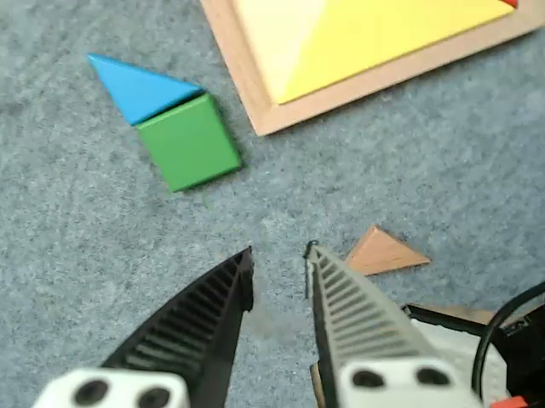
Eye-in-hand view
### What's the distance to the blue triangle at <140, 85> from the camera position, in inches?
I'd estimate 6.3 in.

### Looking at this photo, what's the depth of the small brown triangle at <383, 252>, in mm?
186 mm, roughly.

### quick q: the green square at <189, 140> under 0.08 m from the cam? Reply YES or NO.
NO

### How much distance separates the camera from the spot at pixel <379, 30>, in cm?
It's 14.9 cm away.

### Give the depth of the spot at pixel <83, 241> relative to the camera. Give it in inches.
I'd say 7.8 in.

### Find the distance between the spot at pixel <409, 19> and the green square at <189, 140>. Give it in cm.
approx 10.0 cm

